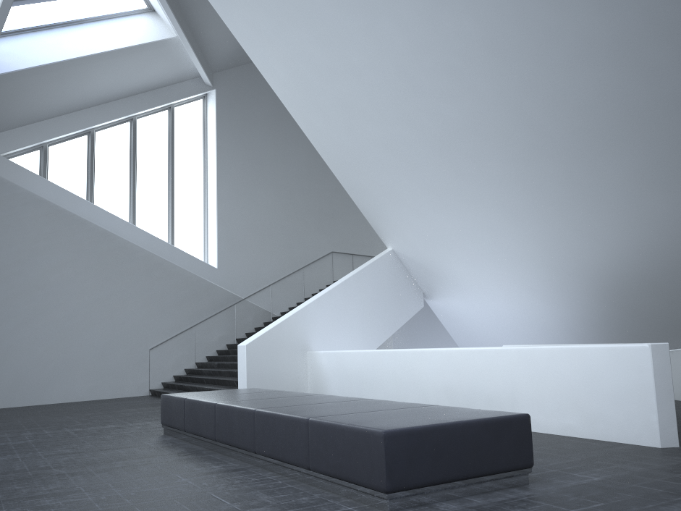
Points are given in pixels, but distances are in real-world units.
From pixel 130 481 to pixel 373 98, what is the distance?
788 centimetres

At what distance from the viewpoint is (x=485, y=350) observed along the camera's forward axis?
29.6 ft

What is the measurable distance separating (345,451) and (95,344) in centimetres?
1359

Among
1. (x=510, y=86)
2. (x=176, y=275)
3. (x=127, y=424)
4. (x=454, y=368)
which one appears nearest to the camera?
(x=510, y=86)

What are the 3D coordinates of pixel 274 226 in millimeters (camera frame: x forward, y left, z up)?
(22003, 2255, 1003)

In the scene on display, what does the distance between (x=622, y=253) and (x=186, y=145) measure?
1432cm

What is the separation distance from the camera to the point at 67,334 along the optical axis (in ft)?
53.9

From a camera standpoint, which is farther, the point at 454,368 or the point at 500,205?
the point at 500,205

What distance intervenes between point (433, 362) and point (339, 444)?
16.9 feet

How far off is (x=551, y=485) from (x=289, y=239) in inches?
699

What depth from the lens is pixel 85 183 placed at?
17.9 metres

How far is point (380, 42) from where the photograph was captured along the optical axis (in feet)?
32.9

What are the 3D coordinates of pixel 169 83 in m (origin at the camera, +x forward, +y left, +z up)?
(19.51, 5.18, 5.21)

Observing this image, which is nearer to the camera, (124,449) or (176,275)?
(124,449)

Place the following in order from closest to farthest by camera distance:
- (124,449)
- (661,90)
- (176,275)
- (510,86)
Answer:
1. (661,90)
2. (124,449)
3. (510,86)
4. (176,275)

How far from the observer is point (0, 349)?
15217 millimetres

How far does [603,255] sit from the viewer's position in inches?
422

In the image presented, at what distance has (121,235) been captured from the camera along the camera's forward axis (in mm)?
17848

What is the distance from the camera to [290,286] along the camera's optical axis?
22.2 metres

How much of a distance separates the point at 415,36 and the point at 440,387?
17.3 feet

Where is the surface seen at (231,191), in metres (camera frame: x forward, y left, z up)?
(20.82, 3.54, 2.07)

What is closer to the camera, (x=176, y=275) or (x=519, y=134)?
(x=519, y=134)

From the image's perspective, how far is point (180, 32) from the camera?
56.3 ft
